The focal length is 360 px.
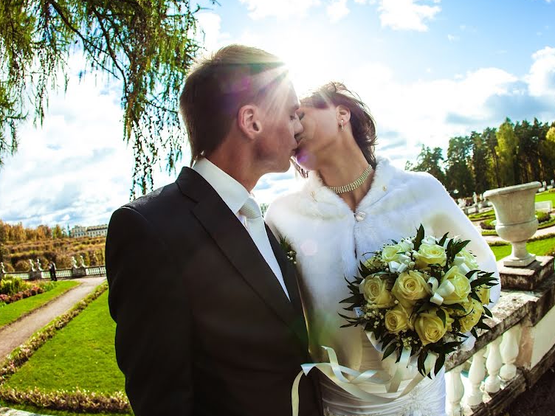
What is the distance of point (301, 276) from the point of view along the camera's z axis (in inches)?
85.6

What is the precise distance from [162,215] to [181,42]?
65.3 inches

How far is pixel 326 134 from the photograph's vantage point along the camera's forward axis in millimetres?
2288

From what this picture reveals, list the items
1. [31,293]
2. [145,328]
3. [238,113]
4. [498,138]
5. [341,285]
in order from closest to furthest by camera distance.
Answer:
[145,328], [238,113], [341,285], [31,293], [498,138]

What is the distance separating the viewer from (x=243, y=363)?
1.35m

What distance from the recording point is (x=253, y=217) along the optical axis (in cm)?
171

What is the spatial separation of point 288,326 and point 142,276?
2.04ft

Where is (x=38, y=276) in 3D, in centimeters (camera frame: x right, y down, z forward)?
(-2235, 644, 3313)

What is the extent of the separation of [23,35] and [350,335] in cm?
302

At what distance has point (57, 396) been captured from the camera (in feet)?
32.3

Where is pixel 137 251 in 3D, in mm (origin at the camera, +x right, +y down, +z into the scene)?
(-473, 146, 1201)

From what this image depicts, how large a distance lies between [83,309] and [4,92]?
66.0 ft

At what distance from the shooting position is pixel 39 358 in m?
13.7

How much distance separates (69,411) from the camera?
9.31 metres

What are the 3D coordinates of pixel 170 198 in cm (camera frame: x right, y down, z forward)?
(-43, -4, 144)

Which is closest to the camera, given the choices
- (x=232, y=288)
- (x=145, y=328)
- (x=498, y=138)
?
(x=145, y=328)

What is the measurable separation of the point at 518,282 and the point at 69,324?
63.5 feet

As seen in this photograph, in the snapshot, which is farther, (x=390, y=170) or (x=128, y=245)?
(x=390, y=170)

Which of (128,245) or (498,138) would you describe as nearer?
(128,245)

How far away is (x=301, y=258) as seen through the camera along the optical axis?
2.18 metres

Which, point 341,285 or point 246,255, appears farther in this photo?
point 341,285

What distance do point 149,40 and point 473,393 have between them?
12.9ft

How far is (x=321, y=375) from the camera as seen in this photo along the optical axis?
83.5 inches
